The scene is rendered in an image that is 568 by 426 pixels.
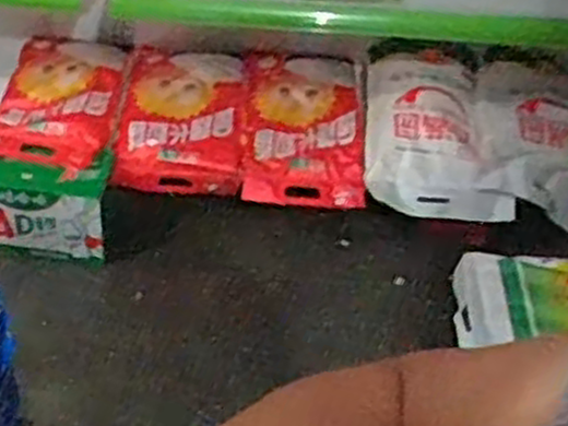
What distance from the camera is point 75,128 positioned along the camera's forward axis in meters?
1.877

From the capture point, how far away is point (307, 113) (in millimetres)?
1957

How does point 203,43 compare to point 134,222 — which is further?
point 203,43

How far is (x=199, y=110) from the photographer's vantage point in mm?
1933

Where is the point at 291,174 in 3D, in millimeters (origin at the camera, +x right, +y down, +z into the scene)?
(13, -83, 1879)

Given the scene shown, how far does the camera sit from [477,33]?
1.689m

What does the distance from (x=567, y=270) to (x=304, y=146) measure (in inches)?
22.77

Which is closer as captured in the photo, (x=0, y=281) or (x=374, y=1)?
(x=374, y=1)

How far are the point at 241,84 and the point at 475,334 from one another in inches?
29.58

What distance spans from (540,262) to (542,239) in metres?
0.179

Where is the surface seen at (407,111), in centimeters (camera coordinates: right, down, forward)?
(26.5, -21.9, 195.0)

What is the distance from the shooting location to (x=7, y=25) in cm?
212.5

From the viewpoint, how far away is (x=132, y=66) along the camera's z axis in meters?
2.043

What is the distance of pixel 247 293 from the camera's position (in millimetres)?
2011

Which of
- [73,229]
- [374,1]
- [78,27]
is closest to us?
[374,1]

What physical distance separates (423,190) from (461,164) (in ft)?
0.332

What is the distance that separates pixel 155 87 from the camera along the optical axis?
6.496 ft

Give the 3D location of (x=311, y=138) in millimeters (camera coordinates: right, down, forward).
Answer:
(58, -164, 1931)

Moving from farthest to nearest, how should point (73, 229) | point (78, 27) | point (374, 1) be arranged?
point (78, 27), point (73, 229), point (374, 1)

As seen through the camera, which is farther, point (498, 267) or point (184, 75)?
point (184, 75)

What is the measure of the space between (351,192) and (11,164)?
2.409 feet

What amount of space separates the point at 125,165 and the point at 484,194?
77.5cm

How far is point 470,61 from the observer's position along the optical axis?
2.036 meters
